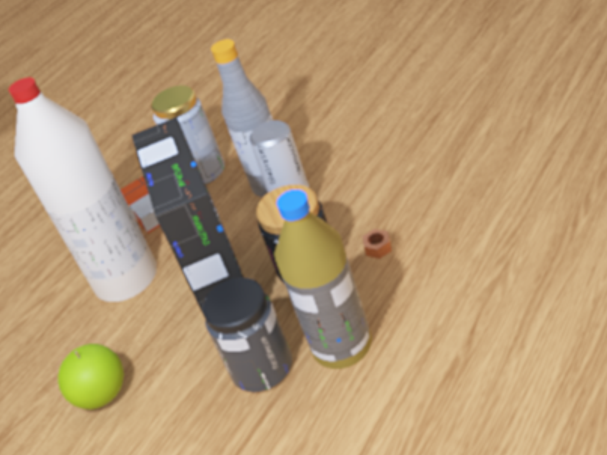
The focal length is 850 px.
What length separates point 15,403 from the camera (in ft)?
3.367

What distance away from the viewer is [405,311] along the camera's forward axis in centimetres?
97.6

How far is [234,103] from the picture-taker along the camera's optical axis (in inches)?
42.70

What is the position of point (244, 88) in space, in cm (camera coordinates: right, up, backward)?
(-7.5, 17.9, -107.9)

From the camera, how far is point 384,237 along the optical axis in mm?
1045

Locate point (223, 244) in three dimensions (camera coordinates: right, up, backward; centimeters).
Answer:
(-8.6, -1.8, -92.7)

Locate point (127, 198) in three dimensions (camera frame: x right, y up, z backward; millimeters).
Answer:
(-250, 43, -1214)

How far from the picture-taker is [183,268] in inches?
36.60

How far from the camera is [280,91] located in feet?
4.498

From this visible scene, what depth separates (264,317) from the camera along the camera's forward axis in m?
0.891

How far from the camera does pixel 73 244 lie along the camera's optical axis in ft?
3.433

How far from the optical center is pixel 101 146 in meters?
1.383
